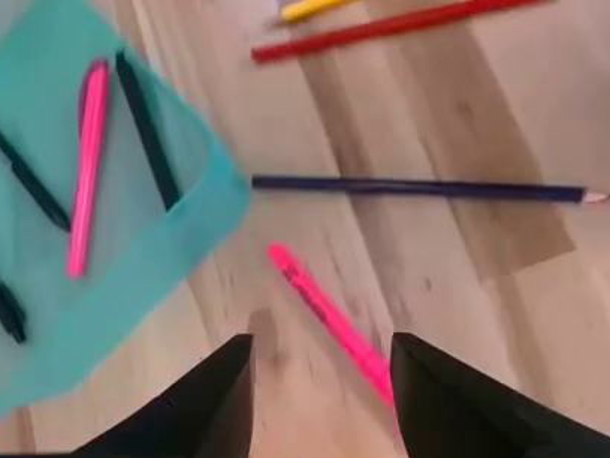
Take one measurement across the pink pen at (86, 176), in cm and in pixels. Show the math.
Actual span ≈ 13.9 cm
Edge pixels: (77, 278), (98, 60)
Apparent span = √((98 − 77)² + (278 − 60)²) = 219 px
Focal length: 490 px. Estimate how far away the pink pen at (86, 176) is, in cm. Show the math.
Depth = focal length × actual span / apparent span = 490 × 13.9 / 219 = 31.1 cm
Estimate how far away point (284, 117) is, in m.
0.270
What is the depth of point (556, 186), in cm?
22.1
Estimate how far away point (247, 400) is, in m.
0.090
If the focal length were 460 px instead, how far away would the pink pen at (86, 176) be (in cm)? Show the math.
Depth = focal length × actual span / apparent span = 460 × 13.9 / 219 = 29.2 cm
